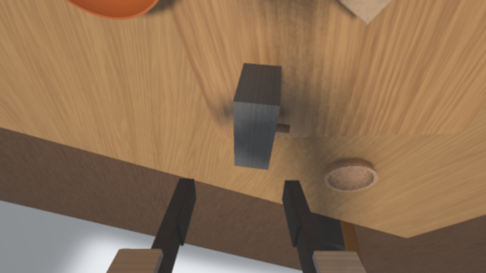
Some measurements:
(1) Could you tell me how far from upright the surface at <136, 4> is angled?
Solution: approx. 32°
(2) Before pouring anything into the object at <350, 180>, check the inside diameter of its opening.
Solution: approx. 5.5 cm
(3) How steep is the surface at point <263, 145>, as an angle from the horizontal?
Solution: approx. 0°
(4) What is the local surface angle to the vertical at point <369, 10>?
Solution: approx. 90°
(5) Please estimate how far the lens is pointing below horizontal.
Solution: approx. 42°
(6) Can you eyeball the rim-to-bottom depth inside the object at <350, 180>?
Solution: approx. 1.3 cm
